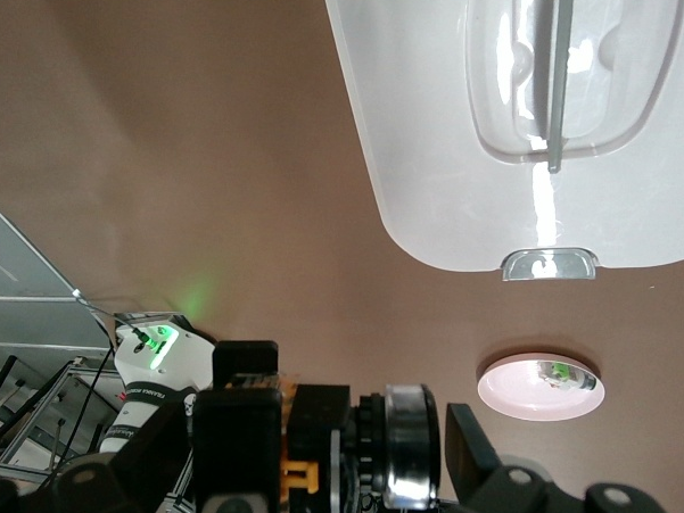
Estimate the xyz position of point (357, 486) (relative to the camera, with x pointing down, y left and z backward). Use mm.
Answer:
(74, -5, -141)

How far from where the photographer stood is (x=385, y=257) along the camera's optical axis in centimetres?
57.1

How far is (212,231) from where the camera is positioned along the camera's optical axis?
1.991 feet

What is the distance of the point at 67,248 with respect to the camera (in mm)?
708

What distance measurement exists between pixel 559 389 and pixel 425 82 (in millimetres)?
576

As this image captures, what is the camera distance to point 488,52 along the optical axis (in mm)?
234

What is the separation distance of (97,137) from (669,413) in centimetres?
91.3

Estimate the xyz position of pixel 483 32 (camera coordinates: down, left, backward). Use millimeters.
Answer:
(-116, -73, -227)

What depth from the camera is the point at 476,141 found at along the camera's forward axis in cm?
26.9

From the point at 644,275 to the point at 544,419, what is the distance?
0.333m

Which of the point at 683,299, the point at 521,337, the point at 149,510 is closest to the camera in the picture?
the point at 149,510

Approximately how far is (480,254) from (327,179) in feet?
0.743

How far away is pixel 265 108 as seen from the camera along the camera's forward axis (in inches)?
18.00

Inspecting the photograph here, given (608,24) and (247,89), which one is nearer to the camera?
(608,24)

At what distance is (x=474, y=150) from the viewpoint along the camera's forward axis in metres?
0.274

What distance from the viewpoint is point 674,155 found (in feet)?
0.822

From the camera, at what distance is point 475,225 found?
314 mm

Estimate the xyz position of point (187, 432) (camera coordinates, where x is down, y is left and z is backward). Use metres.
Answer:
(0.060, 0.053, -0.149)

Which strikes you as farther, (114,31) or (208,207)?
(208,207)

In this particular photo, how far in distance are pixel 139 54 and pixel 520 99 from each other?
382mm

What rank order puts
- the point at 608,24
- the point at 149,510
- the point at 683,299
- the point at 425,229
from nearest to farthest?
the point at 149,510 < the point at 608,24 < the point at 425,229 < the point at 683,299

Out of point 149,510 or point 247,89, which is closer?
point 149,510

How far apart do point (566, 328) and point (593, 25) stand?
471mm
